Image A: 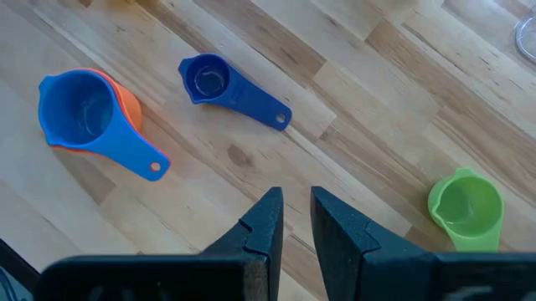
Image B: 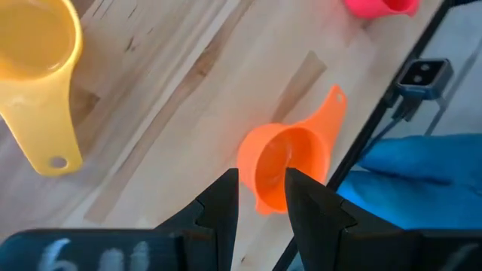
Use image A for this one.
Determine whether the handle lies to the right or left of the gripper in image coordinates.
left
